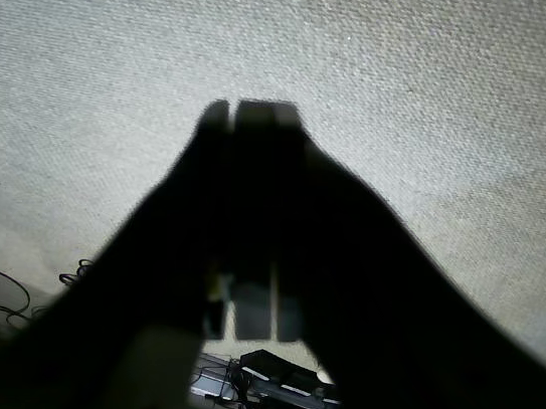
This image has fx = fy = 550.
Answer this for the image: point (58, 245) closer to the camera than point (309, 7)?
no
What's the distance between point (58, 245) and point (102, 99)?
55.5 centimeters
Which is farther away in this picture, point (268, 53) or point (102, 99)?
point (102, 99)
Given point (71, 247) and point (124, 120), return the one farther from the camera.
point (71, 247)
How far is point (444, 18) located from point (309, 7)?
16.3 centimeters
